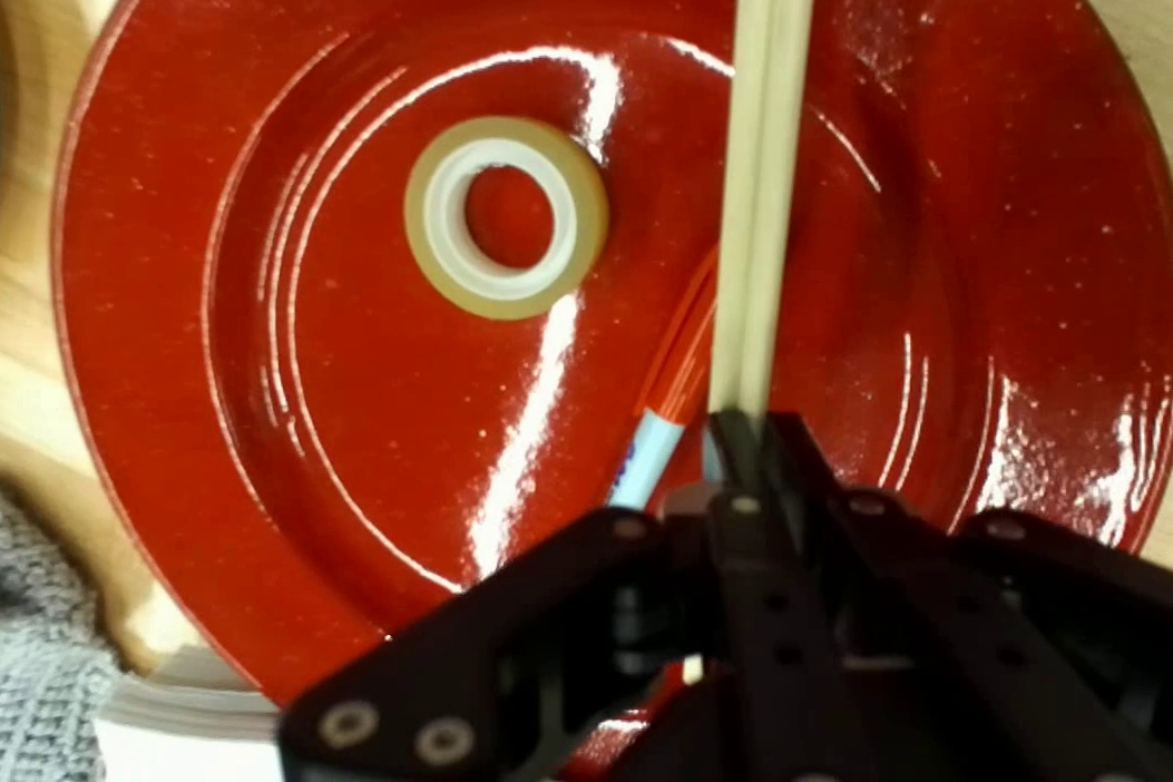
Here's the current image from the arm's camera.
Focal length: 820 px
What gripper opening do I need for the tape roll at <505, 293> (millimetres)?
47mm

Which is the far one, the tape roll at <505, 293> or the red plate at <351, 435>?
the red plate

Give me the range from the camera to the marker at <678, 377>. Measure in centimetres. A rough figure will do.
19cm

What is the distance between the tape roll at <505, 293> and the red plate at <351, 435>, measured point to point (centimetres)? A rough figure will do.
7cm

